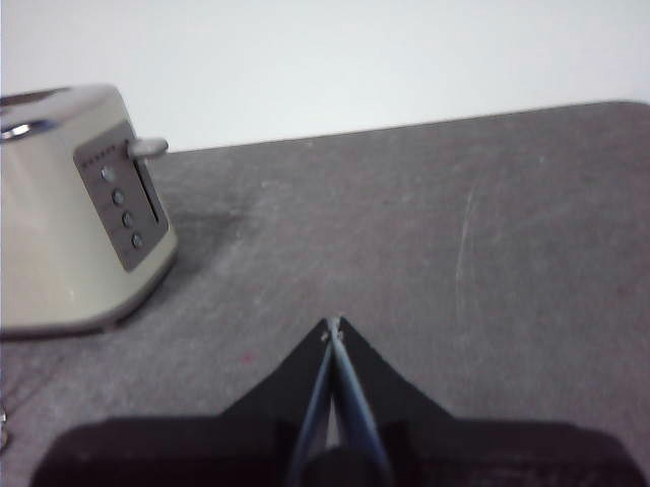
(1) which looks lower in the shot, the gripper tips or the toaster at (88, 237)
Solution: the gripper tips
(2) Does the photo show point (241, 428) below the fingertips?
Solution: yes
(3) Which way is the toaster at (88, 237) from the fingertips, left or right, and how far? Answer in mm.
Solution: 184 millimeters to the left
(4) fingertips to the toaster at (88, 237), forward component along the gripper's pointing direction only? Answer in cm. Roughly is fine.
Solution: 22 centimeters
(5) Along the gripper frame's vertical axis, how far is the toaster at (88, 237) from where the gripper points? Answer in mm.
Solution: 50 millimeters down
